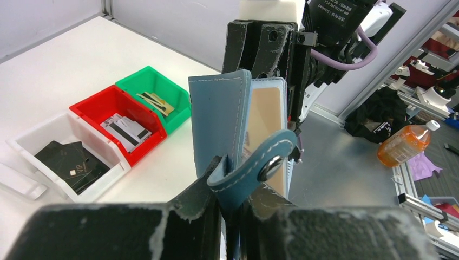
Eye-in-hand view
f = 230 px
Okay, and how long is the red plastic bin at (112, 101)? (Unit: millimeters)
184 millimeters

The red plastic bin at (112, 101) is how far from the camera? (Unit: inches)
23.4 inches

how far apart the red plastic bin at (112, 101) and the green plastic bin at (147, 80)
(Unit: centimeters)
11.7 centimeters

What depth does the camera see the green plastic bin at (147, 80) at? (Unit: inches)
26.2 inches

